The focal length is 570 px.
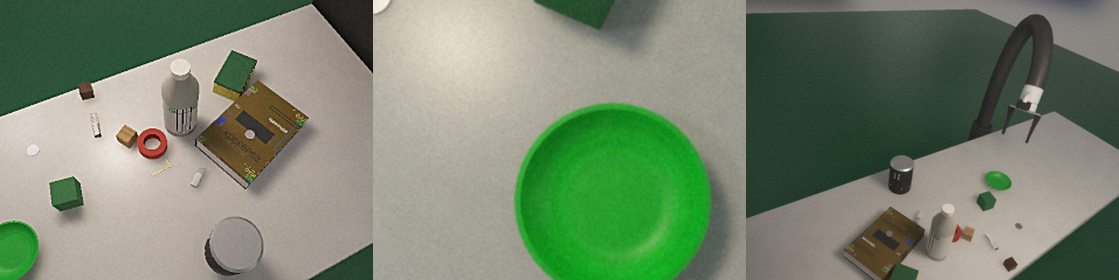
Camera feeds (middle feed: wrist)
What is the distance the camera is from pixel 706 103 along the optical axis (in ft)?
0.975

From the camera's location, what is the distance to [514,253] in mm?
298

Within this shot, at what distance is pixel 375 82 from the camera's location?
327 mm

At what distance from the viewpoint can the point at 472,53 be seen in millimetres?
321

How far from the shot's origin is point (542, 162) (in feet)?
0.953

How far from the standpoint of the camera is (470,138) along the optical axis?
31.3cm

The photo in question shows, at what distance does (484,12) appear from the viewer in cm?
32.5

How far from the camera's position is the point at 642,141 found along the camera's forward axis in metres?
0.291

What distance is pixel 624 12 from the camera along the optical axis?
313mm

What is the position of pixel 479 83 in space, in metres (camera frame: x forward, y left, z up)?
(0.317, 0.044, 0.031)
